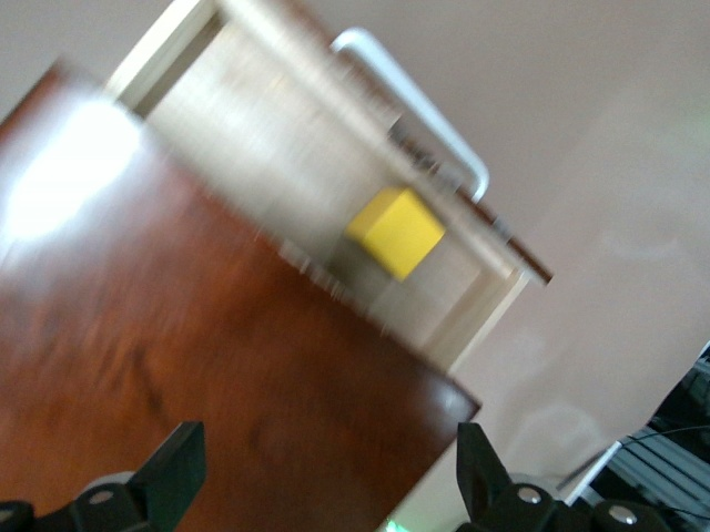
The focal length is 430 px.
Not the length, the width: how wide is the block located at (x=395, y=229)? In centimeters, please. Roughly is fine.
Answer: 6 centimeters.
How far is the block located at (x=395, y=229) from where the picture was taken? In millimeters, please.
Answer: 331 millimeters.
